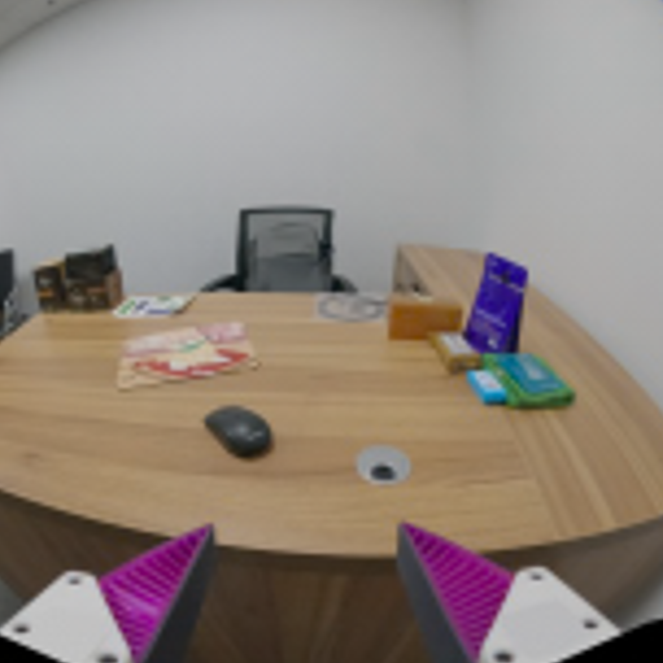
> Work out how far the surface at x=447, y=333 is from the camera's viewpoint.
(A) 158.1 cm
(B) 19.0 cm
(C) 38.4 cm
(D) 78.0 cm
(D)
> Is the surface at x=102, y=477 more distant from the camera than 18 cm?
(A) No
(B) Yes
(B)
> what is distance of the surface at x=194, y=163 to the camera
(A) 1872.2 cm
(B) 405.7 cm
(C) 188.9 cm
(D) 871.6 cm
(C)
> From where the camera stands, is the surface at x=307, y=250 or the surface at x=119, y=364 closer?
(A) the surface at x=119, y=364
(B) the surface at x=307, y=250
(A)
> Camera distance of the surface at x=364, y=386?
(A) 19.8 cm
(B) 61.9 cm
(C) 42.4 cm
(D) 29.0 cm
(B)
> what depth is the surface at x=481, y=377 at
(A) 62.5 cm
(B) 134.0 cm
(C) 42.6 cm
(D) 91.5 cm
(A)
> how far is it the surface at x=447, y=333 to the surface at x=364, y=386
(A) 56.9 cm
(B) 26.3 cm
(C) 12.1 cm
(B)
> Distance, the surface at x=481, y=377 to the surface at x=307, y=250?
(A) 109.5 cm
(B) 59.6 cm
(A)
